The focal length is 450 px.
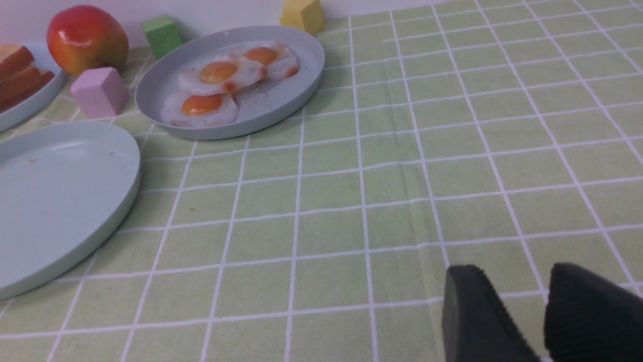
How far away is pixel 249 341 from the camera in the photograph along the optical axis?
0.259 metres

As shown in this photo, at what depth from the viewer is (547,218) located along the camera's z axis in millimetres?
288

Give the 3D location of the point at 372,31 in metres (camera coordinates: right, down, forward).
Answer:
(0.046, -0.173, 0.503)

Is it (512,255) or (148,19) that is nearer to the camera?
(512,255)

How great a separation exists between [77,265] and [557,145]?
1.158ft

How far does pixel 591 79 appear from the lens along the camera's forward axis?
1.254 feet

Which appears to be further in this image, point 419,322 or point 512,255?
point 512,255

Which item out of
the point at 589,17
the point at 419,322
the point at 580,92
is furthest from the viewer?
the point at 589,17

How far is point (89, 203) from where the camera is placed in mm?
362

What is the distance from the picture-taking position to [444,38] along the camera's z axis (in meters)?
0.467

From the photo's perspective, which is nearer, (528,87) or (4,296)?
(4,296)

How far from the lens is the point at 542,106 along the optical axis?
1.203 ft

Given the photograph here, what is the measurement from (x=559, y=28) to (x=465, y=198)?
25.1 centimetres

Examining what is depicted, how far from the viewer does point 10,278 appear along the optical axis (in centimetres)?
31.8

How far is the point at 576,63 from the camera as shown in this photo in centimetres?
40.2

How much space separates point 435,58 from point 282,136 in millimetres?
172

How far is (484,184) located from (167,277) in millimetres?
223

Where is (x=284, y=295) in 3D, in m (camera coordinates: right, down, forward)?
(-0.029, 0.065, 0.277)

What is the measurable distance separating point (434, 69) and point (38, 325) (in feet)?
1.223

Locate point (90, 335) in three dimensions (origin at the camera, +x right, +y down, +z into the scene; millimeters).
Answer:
(-146, 88, 278)

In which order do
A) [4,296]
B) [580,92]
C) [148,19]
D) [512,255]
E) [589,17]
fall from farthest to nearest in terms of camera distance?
[148,19] → [589,17] → [580,92] → [4,296] → [512,255]

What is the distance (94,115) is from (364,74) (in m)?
0.274

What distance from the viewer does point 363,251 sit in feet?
0.958
